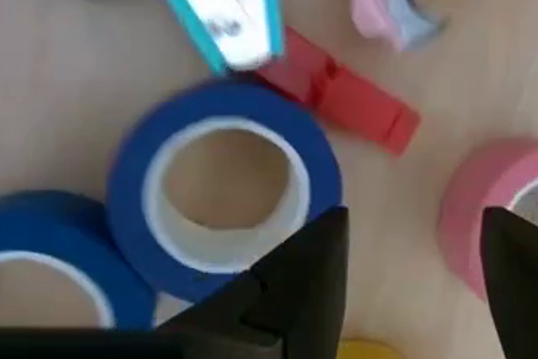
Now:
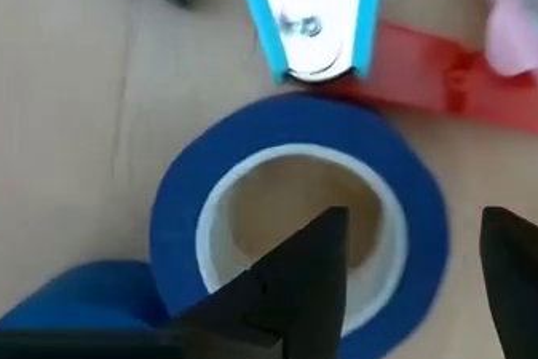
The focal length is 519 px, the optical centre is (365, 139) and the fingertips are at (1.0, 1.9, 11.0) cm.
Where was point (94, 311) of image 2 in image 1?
[43, 232]
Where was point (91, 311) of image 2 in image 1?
[40, 232]
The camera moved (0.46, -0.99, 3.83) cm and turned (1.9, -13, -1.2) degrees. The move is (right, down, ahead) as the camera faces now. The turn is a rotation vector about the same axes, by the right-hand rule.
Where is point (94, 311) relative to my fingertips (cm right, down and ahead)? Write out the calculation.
Same point in image 1: (43, 232)
Lens distortion: small
With the camera's turn undone = (43, 232) rotated by (-1.9, 13, 1.2) degrees = (185, 234)
Parallax in x = 185 - 94 = 91 px
Pixels from centre = 185 - 365 = -180 px
Depth = (focal length * move right - pixels from centre * move ahead) / parallax = (519 * 0.46 - (-180) * 3.83) / 91 = (238.74 - (-689.4)) / 91 = 928.14 / 91 = 10.2 cm
Right of the camera = (x - centre x) * depth / focal length = (94 - 365) * 10.2 / 519 = -5.3 cm
Down from the camera = (y - centre y) * depth / focal length = (311 - 139) * 10.2 / 519 = 3.4 cm
From the fingertips = (right, down, depth) - fingertips = (-5.3, 3.4, 10.2) - (1.0, 1.9, 11.0) = (-6.3, 1.5, -0.8) cm
Between the fingers? no
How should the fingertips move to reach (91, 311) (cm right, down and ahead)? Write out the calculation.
Same point in image 1: (40, 232)
Lens distortion: small
With the camera's turn undone = (40, 232) rotated by (-1.9, 13, 1.2) degrees = (183, 234)
Parallax in x = 183 - 91 = 92 px
Pixels from centre = 183 - 365 = -182 px
Depth = (focal length * move right - pixels from centre * move ahead) / parallax = (519 * 0.46 - (-182) * 3.83) / 92 = (238.74 - (-697.06)) / 92 = 935.8 / 92 = 10.2 cm
Right of the camera = (x - centre x) * depth / focal length = (91 - 365) * 10.2 / 519 = -5.4 cm
Down from the camera = (y - centre y) * depth / focal length = (311 - 139) * 10.2 / 519 = 3.4 cm
From the fingertips = (right, down, depth) - fingertips = (-5.4, 3.4, 10.2) - (1.0, 1.9, 11.0) = (-6.4, 1.5, -0.8) cm
Between the fingers? no
